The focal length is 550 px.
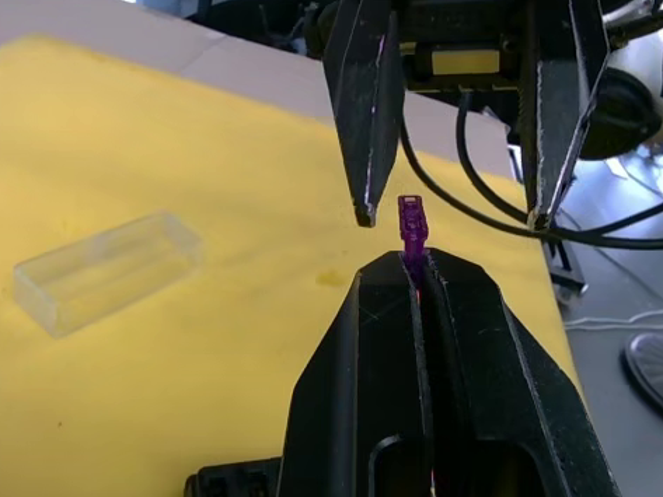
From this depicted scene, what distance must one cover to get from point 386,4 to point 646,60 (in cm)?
20.7

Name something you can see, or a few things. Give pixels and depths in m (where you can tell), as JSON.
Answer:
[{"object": "small purple fuse", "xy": [409, 224], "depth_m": 0.093}, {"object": "clear cover", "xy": [108, 269]}]

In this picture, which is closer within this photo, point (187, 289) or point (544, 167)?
point (544, 167)

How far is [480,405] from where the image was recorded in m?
0.06

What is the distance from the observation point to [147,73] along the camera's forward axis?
0.53 m

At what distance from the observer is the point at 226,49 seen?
65.7cm

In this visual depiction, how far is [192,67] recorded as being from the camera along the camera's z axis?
1.927 feet

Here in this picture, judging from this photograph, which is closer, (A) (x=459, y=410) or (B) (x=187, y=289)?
(A) (x=459, y=410)

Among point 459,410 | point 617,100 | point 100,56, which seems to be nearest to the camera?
point 459,410

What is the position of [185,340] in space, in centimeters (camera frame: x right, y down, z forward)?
(-7.4, 4.7, 28.7)

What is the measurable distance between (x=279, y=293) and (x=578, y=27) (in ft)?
0.80

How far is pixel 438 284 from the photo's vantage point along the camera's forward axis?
3.18 inches

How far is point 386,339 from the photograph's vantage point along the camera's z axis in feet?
0.22

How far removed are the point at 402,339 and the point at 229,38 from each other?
0.70 meters

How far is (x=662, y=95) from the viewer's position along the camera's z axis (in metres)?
0.28

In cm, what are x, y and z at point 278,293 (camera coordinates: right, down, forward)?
(-3.1, 2.6, 33.0)

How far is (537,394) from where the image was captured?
0.06 m

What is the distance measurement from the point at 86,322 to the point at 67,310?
12mm
